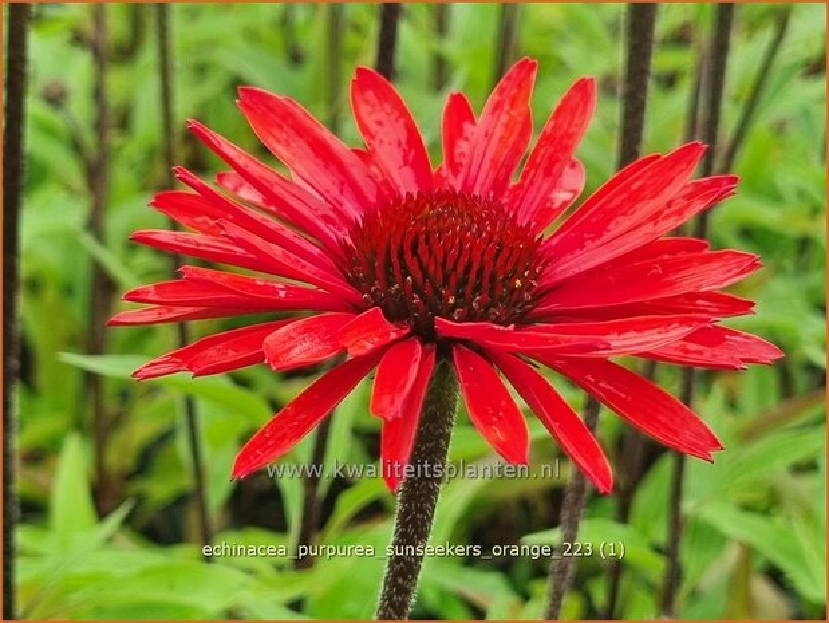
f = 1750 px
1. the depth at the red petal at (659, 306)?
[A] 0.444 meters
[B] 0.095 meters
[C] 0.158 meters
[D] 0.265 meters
[D]
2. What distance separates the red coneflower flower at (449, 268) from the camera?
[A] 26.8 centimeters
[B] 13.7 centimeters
[A]
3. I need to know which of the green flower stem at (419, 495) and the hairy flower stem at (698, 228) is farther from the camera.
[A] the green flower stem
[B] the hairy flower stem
[B]
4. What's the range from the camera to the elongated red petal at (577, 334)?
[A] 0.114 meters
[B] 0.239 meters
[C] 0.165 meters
[B]
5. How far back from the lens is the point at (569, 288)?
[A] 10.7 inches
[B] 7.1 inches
[A]
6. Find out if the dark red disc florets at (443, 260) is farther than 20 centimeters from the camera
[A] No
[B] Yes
[B]
